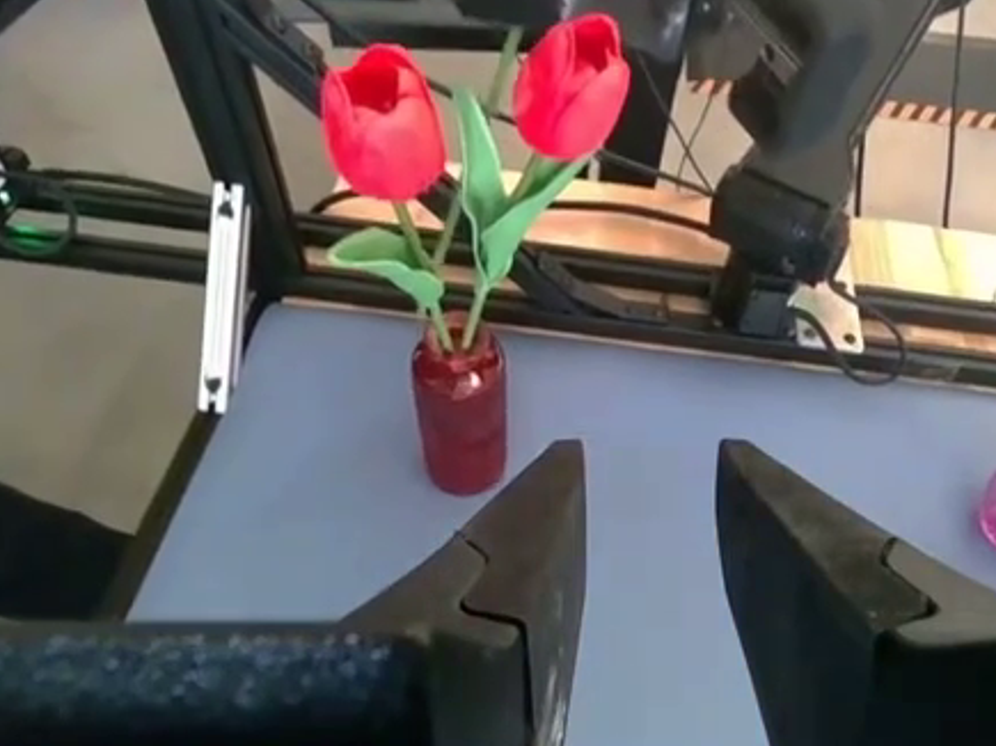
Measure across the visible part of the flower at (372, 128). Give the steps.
Physical size ~ 3.8 cm
Opposite edges: (325, 144), (436, 107)
Apparent size = sqrt((436 - 325)**2 + (144 - 107)**2) = 117 px
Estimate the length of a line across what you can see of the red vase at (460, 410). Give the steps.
Physical size ~ 4.9 cm
Opposite edges: (417, 413), (504, 409)
Apparent size = sqrt((504 - 417)**2 + (413 - 409)**2) = 87 px
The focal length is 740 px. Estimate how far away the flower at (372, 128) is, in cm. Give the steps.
Depth = focal length * physical size / apparent size = 740 * 3.8 / 117 = 24.0 cm
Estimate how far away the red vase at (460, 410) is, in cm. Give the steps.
Depth = focal length * physical size / apparent size = 740 * 4.9 / 87 = 41.7 cm
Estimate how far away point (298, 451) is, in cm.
48.8
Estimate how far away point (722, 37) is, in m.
0.27
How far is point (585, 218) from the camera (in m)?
0.63
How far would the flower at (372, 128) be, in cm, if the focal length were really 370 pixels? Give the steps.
Depth = focal length * physical size / apparent size = 370 * 3.8 / 117 = 12.0 cm
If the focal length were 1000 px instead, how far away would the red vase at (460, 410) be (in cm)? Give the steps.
Depth = focal length * physical size / apparent size = 1000 * 4.9 / 87 = 56.3 cm
